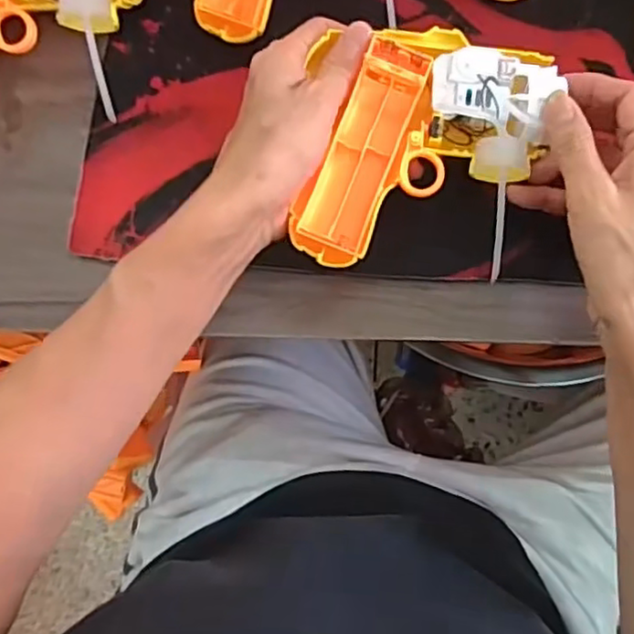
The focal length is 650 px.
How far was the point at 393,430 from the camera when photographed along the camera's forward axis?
1.848 feet

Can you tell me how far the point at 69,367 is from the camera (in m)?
0.306

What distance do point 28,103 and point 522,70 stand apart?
288mm

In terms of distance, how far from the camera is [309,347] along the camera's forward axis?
1.830 feet

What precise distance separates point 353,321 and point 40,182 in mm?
201

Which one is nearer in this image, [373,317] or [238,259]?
[238,259]

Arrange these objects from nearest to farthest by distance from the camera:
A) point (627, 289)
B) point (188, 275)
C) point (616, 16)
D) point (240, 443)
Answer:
point (627, 289)
point (188, 275)
point (616, 16)
point (240, 443)

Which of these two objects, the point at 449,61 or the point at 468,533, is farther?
the point at 468,533

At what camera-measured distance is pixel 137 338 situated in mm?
321

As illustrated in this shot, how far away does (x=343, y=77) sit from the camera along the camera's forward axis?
1.098 feet

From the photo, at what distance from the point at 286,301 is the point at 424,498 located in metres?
0.160

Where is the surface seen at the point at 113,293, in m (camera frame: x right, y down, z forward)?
(-0.089, -0.010, 0.315)

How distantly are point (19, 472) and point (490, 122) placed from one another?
273 millimetres

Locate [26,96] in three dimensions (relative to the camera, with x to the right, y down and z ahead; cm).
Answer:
(-16.6, -13.0, 41.9)

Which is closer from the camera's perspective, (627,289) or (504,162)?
(627,289)

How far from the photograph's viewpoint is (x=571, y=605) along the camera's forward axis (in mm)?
430

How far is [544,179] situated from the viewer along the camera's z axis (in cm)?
33.4

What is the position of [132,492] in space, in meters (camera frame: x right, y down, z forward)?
(-0.152, 0.150, 0.592)

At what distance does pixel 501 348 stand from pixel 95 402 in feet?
1.171

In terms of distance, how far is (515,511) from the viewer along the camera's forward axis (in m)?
0.455

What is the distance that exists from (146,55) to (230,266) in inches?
6.34

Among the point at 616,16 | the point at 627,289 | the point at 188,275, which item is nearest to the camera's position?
the point at 627,289

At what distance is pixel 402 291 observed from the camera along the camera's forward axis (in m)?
0.373
